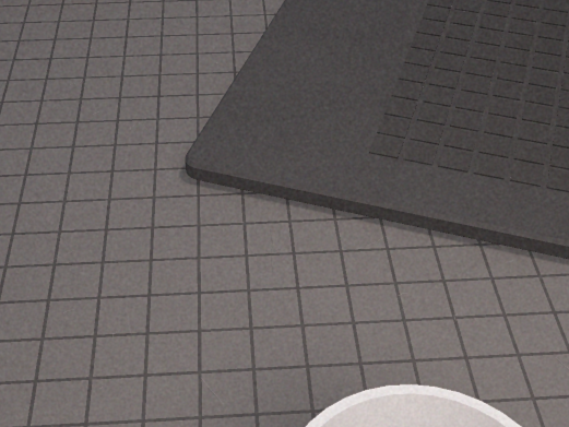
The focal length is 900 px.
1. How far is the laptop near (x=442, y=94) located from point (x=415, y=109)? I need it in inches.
About 0.9 in, straight-line.
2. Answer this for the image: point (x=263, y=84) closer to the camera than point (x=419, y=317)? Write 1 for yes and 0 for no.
0
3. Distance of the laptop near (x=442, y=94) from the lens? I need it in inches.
Looks like 20.9 in.
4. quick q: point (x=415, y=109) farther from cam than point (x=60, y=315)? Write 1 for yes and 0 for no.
1
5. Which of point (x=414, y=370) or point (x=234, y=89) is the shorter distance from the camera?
Point (x=414, y=370) is closer.
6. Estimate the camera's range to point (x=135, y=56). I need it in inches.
Depth: 23.0 in.
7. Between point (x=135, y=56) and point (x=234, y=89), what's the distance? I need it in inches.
approx 3.4 in
